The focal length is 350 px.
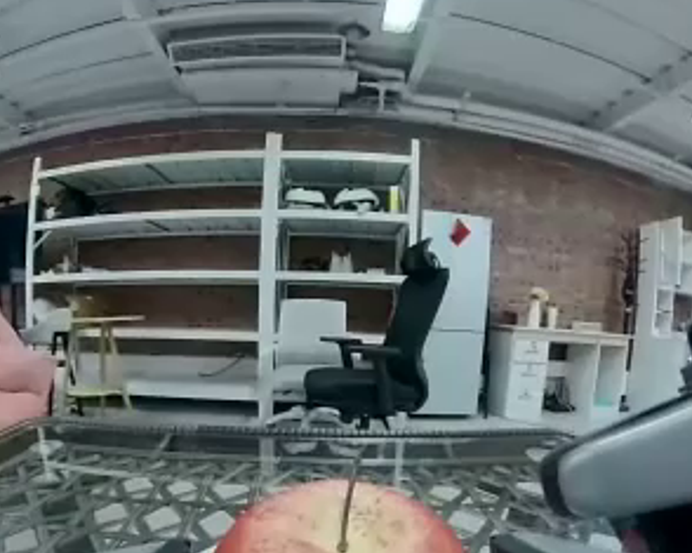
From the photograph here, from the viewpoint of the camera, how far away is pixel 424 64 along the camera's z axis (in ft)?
9.176

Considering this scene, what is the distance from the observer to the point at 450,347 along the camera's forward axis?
2.562 meters

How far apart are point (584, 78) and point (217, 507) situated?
12.946 ft

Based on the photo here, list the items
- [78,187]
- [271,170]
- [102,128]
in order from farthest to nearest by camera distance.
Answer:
1. [102,128]
2. [78,187]
3. [271,170]

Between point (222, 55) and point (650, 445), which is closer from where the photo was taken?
point (650, 445)

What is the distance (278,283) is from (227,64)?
1.791 meters

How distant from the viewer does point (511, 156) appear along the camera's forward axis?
3415 mm

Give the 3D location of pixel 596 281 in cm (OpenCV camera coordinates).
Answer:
(261.1, -6.7, 334.5)

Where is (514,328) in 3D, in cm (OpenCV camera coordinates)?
(135.8, 37.3, 270.7)

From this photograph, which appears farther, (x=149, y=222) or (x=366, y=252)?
(x=366, y=252)

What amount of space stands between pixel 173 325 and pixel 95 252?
1.105 m

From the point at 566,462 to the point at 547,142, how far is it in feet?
13.008

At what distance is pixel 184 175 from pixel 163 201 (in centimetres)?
46.1

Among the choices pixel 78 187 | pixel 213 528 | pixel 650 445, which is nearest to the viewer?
pixel 650 445

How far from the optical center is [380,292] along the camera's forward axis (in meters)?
3.074

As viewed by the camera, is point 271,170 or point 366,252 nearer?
point 271,170

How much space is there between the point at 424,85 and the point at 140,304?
10.873 ft

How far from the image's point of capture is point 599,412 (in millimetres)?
2788

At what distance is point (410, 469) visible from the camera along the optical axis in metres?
0.282

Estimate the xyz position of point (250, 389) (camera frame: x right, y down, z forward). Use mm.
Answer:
(-719, 821, 2508)

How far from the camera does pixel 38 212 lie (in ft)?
8.531

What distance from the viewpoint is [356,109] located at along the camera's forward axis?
3.221 m

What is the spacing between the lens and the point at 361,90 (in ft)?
10.291
